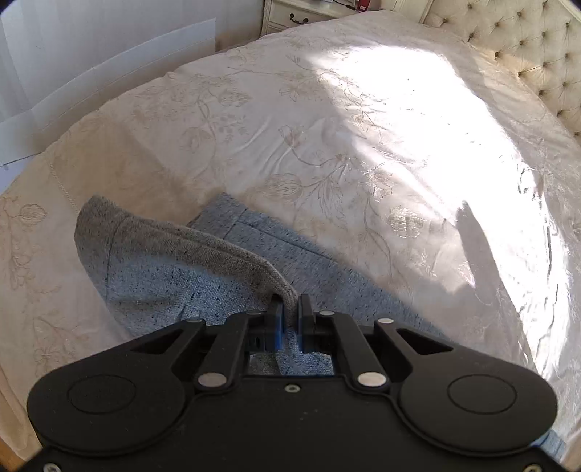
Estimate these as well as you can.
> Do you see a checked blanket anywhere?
No
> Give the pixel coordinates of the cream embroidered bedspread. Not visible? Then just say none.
326,145
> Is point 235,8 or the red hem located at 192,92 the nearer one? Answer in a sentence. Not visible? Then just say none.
none
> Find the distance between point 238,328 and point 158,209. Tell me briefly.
roughly 0.256m
